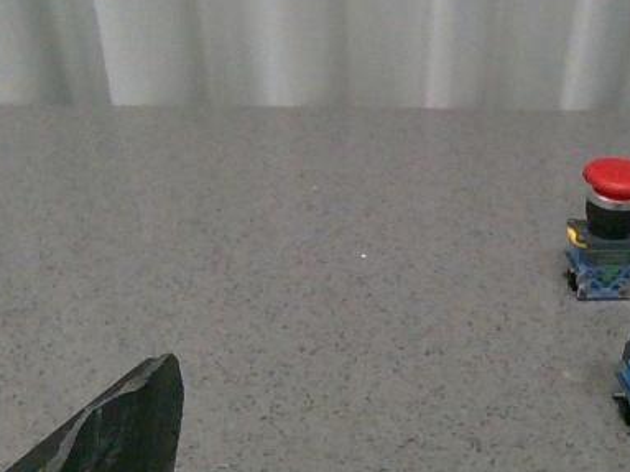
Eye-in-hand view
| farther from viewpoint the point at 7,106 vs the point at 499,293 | the point at 7,106 |
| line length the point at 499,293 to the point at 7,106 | 57.7 cm |
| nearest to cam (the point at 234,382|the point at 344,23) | the point at 234,382 |
